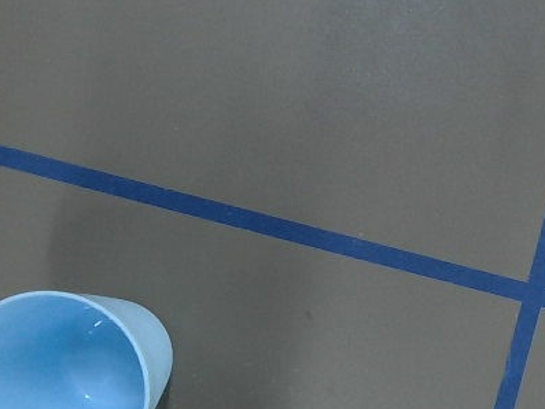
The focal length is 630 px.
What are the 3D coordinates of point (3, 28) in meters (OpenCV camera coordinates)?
(-0.133, -0.088, 0.335)

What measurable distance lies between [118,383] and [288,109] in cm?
16.1

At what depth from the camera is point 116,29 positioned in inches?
13.04

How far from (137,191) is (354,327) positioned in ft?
0.422

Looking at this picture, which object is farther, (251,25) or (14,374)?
(251,25)

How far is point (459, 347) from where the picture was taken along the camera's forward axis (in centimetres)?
31.1

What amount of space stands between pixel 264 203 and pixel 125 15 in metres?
0.117

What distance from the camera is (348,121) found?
32.0 centimetres

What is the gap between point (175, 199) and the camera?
32.5 centimetres

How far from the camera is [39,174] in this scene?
13.01 inches

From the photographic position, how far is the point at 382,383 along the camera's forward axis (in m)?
0.313

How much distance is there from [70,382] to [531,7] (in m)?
0.298

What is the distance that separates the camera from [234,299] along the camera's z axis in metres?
0.321

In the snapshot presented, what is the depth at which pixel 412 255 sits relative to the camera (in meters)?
0.314

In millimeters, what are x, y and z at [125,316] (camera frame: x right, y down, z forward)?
(-60, 46, 264)

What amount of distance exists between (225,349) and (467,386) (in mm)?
124

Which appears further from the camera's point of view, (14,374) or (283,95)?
(283,95)

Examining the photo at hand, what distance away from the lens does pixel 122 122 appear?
32.9 centimetres

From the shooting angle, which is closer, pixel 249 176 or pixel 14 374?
pixel 14 374

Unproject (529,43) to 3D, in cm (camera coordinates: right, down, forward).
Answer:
(13.0, -8.2, 31.5)
